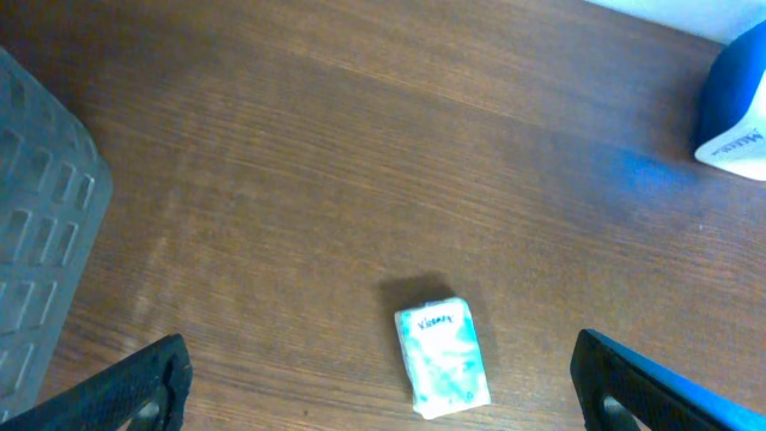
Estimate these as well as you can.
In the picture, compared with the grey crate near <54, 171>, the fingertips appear lower.
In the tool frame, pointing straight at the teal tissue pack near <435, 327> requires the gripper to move down.
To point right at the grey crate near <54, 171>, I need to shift 7.2 in left and 0.0 in up.
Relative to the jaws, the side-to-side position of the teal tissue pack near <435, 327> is 1.4 in right.
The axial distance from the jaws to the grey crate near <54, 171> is 5.1 in.
